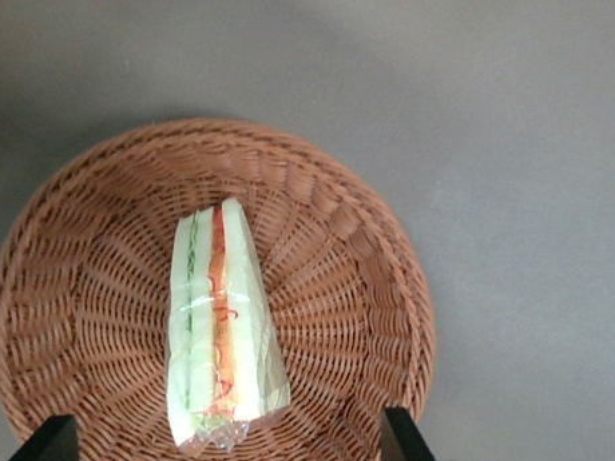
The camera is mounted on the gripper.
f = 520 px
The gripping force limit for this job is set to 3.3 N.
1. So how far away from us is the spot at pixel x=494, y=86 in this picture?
37.0 cm
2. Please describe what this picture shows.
The picture shows a wrapped sandwich lying in a round reddish-brown wicker basket on a grey surface, with two dark gripper fingers at the lower edge.
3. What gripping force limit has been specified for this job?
3.3 N
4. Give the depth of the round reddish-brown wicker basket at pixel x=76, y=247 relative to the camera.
36.4 cm
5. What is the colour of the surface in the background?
The surface in the background is grey.
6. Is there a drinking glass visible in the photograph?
No, there is no drinking glass visible in the photograph.
